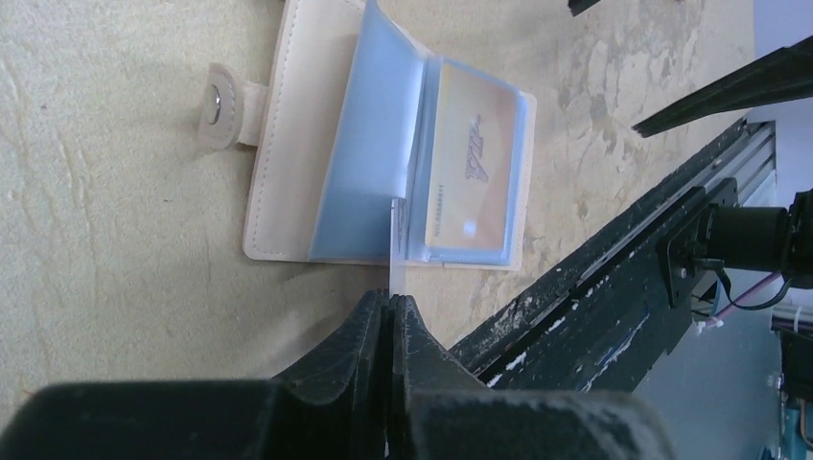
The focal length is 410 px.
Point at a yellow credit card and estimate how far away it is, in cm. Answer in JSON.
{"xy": [473, 148], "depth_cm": 20.6}
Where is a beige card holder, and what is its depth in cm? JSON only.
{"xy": [280, 117], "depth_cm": 15.1}
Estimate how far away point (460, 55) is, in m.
0.215
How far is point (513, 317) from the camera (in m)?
0.259
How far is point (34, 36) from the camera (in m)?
0.115
